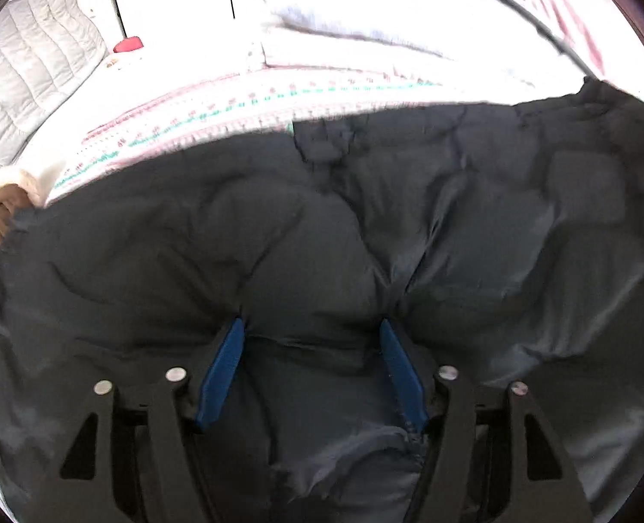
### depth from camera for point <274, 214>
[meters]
Estimated at 0.128 m.

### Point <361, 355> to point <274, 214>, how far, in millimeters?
Close to 79 mm.

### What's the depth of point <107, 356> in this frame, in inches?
Somewhere near 3.5 in.

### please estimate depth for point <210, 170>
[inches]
I'd say 5.9 in.

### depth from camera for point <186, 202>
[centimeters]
13.0 cm, roughly.

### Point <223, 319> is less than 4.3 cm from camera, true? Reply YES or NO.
NO.

